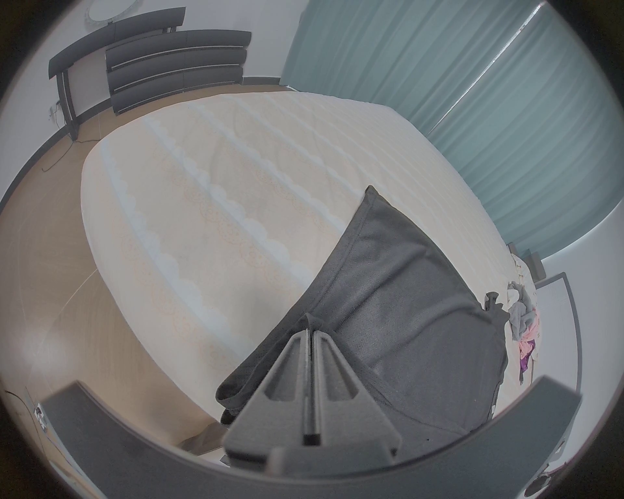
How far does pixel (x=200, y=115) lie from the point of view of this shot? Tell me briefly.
19.0 cm from the camera.
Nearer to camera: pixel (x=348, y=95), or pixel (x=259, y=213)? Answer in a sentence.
Pretty sure it's pixel (x=259, y=213).
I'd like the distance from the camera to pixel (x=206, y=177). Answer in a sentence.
Pixel (x=206, y=177) sits about 15.6 cm away.
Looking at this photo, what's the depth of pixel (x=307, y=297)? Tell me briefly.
Somewhere near 14.4 cm.
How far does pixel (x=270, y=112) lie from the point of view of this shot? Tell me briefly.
26.2 cm or so.
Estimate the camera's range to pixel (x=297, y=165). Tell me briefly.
22.0 cm.
